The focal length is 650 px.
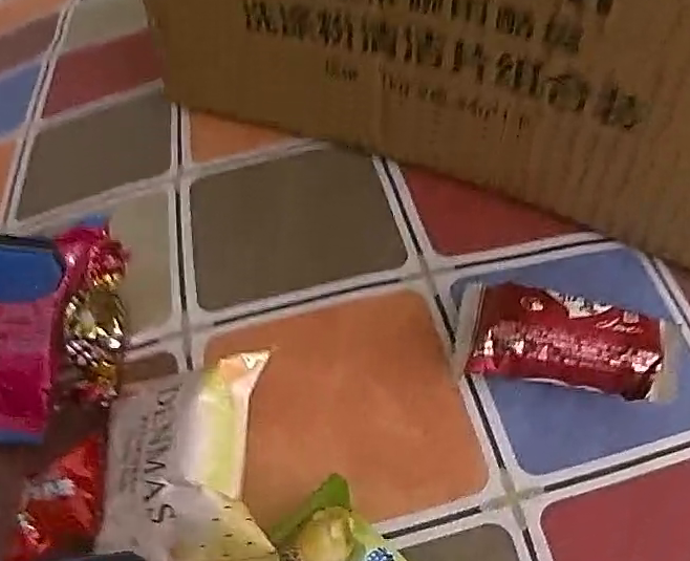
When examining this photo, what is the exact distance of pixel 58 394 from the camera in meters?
0.172

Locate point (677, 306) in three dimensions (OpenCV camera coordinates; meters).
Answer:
(0.105, 0.004, 0.187)

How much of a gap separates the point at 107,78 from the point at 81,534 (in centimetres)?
23.9

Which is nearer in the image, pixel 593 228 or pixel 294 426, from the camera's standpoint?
pixel 294 426

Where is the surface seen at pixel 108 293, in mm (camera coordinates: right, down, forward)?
(-70, 1, 185)

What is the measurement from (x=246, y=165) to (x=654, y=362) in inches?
6.25

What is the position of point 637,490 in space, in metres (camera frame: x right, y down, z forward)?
(0.075, 0.052, 0.148)

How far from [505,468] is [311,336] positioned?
67mm

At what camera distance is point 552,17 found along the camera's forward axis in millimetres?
157

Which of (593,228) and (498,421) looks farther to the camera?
(593,228)

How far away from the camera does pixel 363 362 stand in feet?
0.587

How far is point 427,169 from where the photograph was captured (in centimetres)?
23.1

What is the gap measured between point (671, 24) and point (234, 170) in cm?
15.8

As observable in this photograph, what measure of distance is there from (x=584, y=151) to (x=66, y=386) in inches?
6.52

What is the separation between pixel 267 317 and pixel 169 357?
3.1cm

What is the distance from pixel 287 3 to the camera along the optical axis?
7.86 inches

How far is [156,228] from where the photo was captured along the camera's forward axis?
22.3 centimetres

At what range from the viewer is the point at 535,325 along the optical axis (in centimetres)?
16.1

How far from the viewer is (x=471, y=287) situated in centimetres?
18.5

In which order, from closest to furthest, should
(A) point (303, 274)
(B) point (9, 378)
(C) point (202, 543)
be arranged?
(C) point (202, 543)
(B) point (9, 378)
(A) point (303, 274)

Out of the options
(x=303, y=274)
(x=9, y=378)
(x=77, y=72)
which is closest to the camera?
(x=9, y=378)

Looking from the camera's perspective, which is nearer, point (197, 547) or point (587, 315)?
point (197, 547)

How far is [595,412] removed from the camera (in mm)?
164
